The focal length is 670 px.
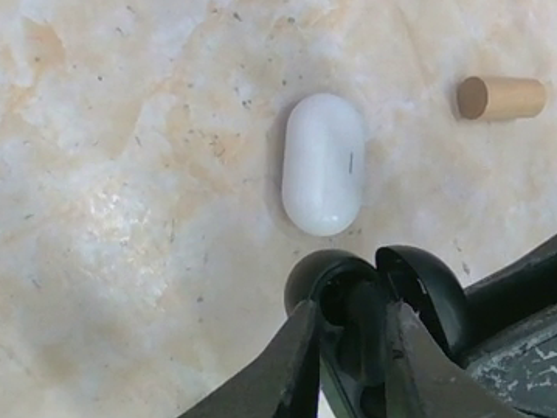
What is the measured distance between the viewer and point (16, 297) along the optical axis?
263 mm

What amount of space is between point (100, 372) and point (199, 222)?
0.07 metres

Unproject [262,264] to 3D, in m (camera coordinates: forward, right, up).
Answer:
(0.313, -0.006, -0.026)

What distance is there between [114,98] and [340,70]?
0.12 meters

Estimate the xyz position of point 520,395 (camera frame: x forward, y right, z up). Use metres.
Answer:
(0.162, 0.061, -0.047)

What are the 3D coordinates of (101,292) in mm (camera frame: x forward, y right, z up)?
(278, -70, -34)

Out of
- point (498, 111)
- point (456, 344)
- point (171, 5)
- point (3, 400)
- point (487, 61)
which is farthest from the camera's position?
point (487, 61)

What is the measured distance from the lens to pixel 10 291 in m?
0.26

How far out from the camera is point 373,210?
347mm

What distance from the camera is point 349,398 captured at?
7.00 inches

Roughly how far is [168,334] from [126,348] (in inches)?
0.72

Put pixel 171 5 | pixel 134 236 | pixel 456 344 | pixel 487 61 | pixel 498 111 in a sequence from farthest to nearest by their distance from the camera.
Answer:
pixel 487 61
pixel 498 111
pixel 171 5
pixel 134 236
pixel 456 344

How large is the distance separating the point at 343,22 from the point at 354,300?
21.8cm

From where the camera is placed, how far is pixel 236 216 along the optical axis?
0.31 m

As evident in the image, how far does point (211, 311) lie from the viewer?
0.981 ft

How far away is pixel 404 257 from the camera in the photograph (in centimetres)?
16.7

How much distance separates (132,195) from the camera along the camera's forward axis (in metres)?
0.29

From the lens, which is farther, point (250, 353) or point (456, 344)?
point (250, 353)

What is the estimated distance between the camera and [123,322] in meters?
0.28

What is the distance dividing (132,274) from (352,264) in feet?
0.45

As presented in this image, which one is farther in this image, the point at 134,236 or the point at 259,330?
the point at 259,330

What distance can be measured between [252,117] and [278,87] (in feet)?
0.07

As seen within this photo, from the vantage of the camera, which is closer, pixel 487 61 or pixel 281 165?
pixel 281 165
